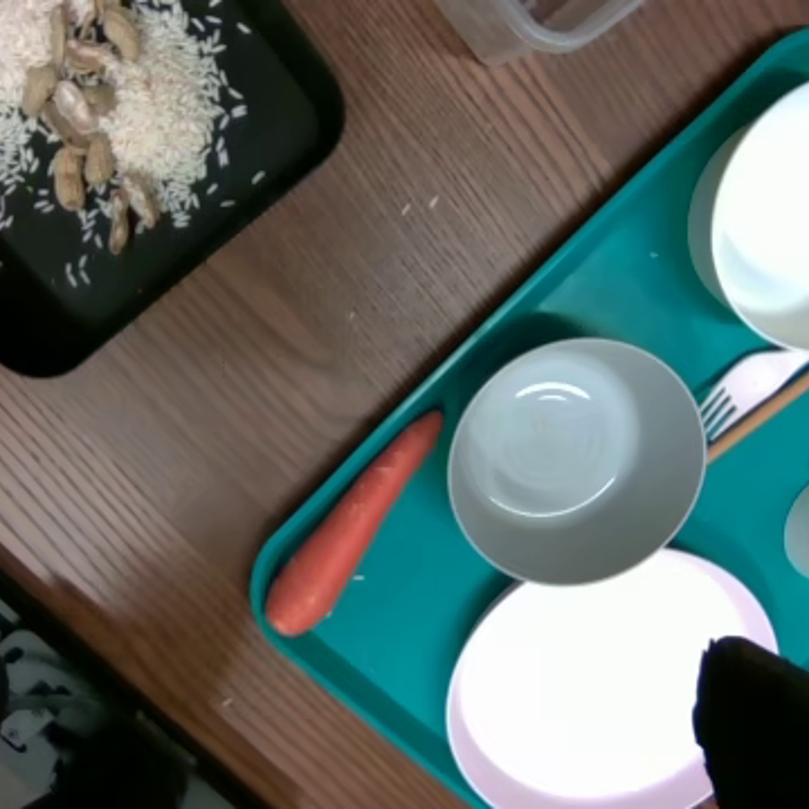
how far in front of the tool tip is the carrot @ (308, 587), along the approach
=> 213 mm
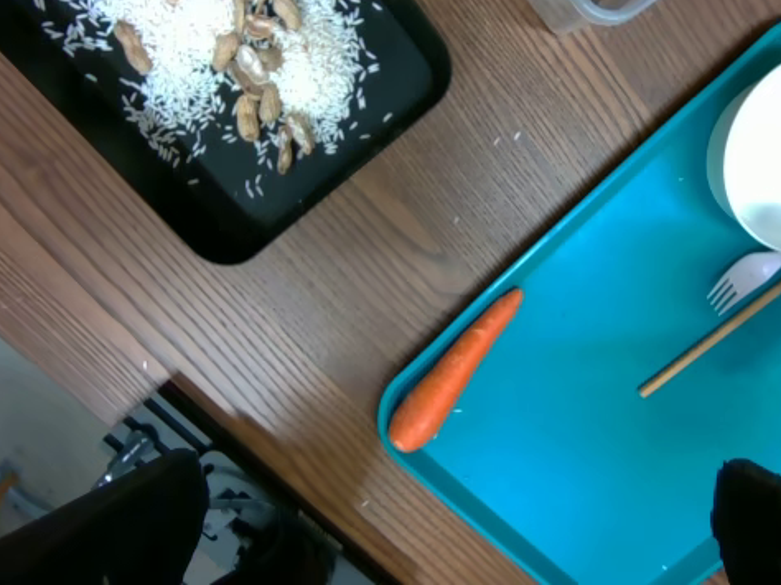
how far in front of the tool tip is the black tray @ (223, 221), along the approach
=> 255 mm
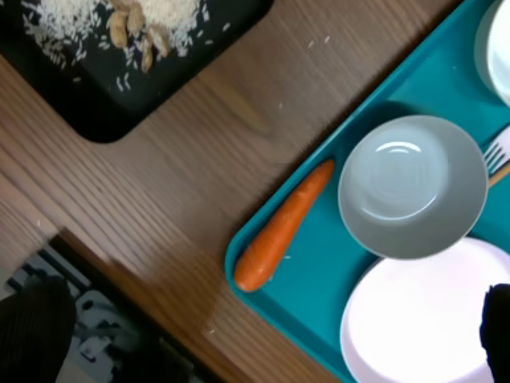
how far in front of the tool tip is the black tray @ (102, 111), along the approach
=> 261 mm
